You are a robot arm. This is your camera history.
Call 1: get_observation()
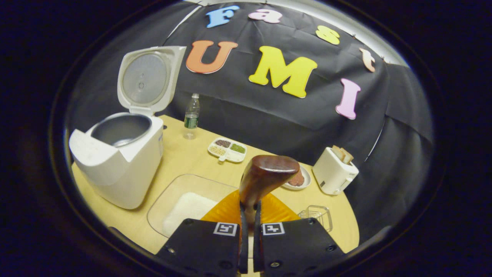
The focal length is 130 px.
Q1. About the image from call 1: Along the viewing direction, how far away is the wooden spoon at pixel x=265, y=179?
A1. About 0.075 meters.

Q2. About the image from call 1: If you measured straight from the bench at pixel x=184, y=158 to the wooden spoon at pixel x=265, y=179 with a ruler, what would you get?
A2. About 0.417 meters.

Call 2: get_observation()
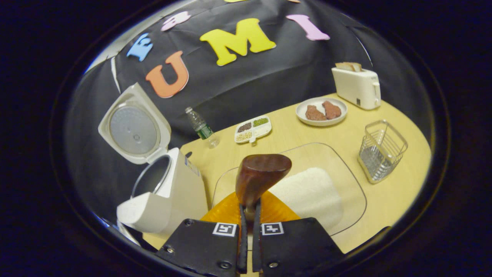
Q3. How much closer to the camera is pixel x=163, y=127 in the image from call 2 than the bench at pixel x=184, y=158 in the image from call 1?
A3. 0.133 meters.

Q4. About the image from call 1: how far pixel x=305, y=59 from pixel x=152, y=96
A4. About 0.808 meters.

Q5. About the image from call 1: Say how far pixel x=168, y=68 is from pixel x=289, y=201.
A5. About 0.568 meters.

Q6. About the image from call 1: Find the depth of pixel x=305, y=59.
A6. About 0.537 meters.

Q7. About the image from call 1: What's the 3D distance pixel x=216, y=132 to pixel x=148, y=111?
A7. About 0.504 meters.

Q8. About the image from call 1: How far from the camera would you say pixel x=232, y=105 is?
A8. About 0.696 meters.

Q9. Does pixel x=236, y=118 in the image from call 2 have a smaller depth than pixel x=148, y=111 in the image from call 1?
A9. Nope.

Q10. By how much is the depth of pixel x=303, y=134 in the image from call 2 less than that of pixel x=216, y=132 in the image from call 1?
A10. 0.392 meters.

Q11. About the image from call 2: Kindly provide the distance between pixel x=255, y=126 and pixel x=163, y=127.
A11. About 0.366 meters.

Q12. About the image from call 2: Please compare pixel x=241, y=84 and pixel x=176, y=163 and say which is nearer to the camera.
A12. Pixel x=176, y=163.

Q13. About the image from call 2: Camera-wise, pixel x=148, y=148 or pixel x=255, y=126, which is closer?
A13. Pixel x=148, y=148.

